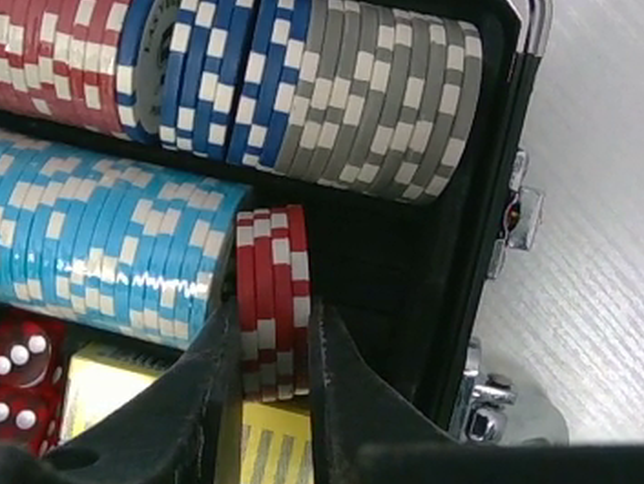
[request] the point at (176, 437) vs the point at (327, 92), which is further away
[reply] The point at (327, 92).
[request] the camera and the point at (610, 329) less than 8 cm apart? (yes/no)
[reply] No.
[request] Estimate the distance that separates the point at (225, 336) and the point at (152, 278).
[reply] 3.0 cm.
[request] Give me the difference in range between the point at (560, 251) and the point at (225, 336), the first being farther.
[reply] 5.6 cm.
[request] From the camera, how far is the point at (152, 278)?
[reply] 14.8 cm.
